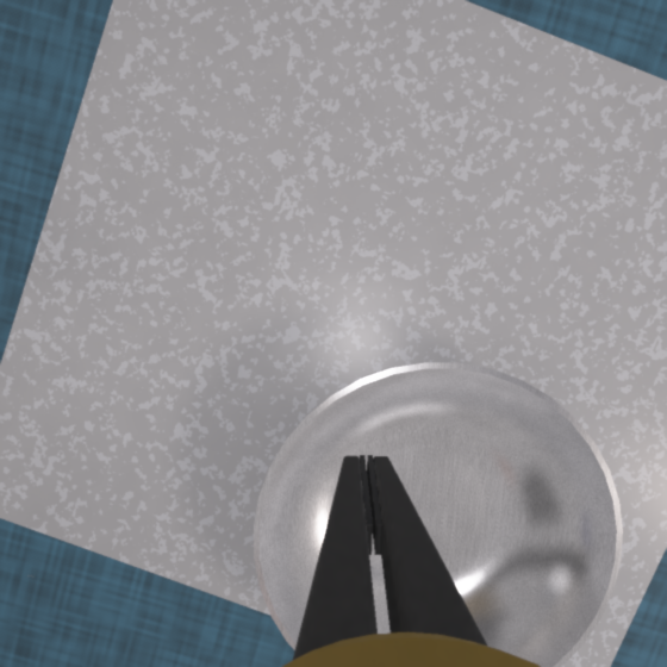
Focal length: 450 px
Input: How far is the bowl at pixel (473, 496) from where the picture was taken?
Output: 0.265 m
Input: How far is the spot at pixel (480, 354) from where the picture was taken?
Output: 0.261 m
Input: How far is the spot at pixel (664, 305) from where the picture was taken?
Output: 0.258 m
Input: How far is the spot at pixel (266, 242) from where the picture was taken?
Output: 0.257 m
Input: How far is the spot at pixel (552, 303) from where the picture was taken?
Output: 0.258 m
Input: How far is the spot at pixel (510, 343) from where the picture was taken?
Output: 0.261 m
